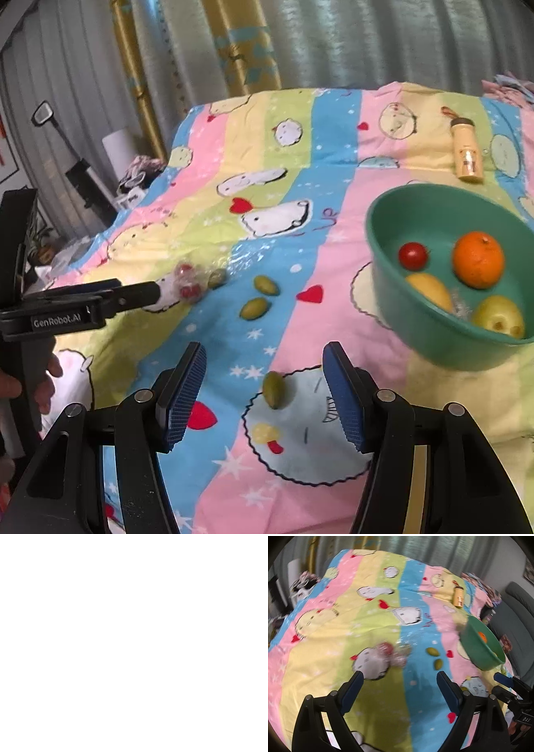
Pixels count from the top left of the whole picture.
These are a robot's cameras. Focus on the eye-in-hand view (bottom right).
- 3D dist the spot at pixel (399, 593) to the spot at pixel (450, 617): 10.0 inches
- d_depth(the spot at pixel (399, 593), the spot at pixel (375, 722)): 12.7 inches
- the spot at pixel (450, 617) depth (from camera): 15.7 inches
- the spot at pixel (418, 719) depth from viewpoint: 5.0 inches
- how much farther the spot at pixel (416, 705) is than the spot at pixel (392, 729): 1.5 inches
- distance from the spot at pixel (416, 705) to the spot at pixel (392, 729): 2.3 inches
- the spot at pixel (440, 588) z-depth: 20.6 inches
